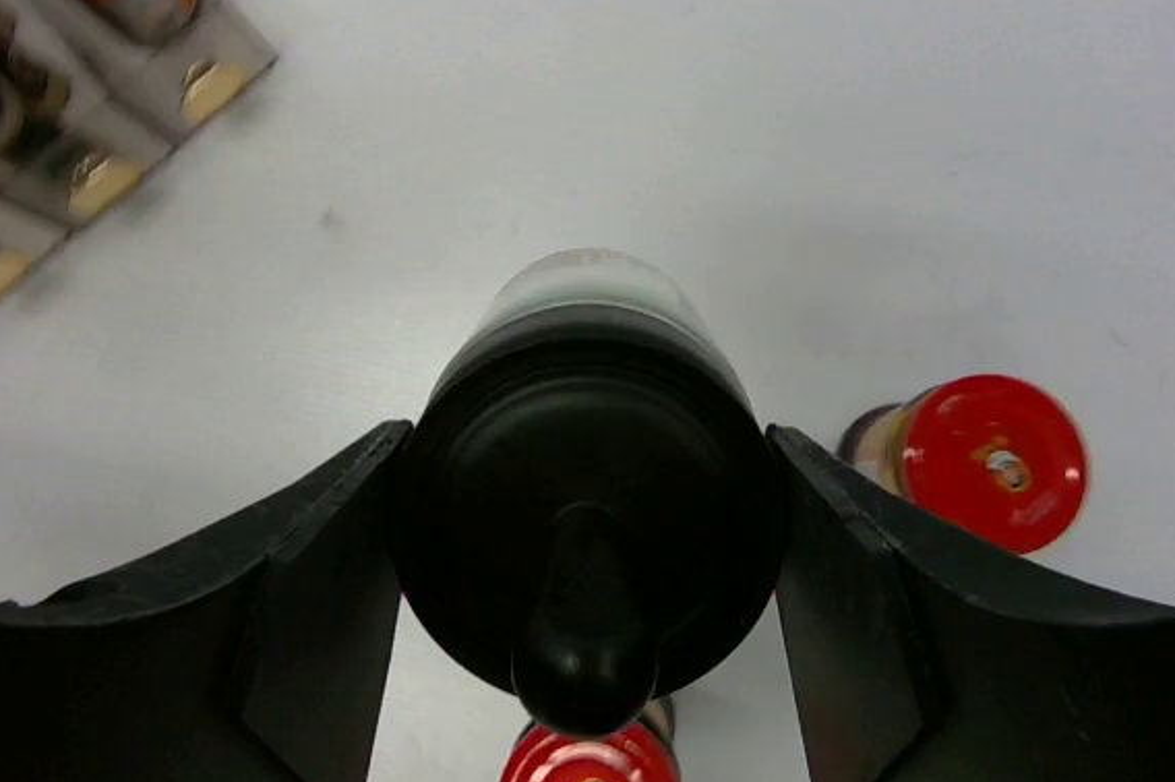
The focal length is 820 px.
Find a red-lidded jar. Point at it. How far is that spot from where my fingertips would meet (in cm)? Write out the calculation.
Where the fingertips would meet: at (587, 438), depth: about 14.9 cm
Red-lidded jar: at (619, 776), depth: about 28.2 cm
Ahead = object depth - fingertip depth = 28.2 - 14.9 = 13.3 cm
Right of the fingertips: about 1.1 cm
Down from the fingertips: about 13.7 cm
Total distance = sqrt(ahead^2 + right^2 + down^2) = sqrt(13.3^2 + 1.1^2 + 13.7^2) = 19.1 cm
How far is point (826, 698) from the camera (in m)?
0.105
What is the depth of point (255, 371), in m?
0.459
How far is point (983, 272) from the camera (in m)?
0.440
